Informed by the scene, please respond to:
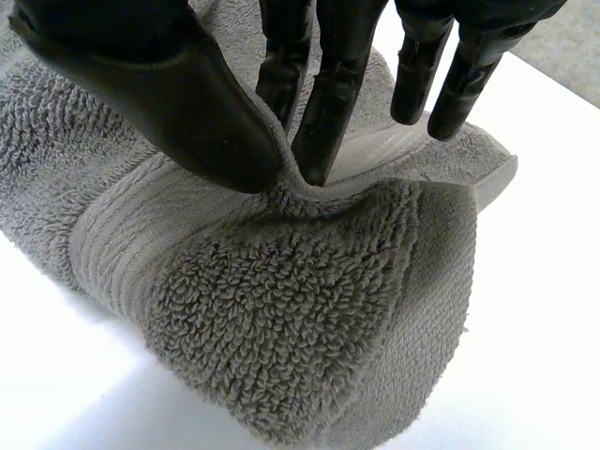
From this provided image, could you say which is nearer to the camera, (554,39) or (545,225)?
(545,225)

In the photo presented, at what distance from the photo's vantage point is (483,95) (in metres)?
0.48

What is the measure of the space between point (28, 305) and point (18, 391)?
0.06 meters

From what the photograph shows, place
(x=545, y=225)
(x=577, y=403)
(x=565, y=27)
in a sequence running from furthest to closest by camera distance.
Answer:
(x=565, y=27) → (x=545, y=225) → (x=577, y=403)

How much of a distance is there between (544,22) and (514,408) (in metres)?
0.55

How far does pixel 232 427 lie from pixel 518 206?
13.73 inches

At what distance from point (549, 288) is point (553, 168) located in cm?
16.5

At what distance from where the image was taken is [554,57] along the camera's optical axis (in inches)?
21.85

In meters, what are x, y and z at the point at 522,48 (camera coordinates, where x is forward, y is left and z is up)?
(0.576, -0.356, 0.274)

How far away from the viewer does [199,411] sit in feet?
0.81

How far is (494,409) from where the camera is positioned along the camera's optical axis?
0.29m

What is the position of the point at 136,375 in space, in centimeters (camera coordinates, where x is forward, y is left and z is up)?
(24.9, 10.9, -10.4)

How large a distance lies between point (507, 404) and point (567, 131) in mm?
376

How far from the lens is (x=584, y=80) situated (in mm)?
542

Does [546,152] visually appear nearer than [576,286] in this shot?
No

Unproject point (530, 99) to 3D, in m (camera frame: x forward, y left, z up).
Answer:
(0.505, -0.322, 0.169)

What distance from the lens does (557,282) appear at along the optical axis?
13.93 inches

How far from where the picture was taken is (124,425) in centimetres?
23.6

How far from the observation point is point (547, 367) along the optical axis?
31.4 centimetres

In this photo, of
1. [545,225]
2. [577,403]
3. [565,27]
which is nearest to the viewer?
[577,403]

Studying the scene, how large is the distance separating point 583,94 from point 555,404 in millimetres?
474

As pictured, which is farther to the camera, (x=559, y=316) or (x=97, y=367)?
(x=559, y=316)

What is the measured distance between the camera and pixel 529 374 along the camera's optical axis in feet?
1.01
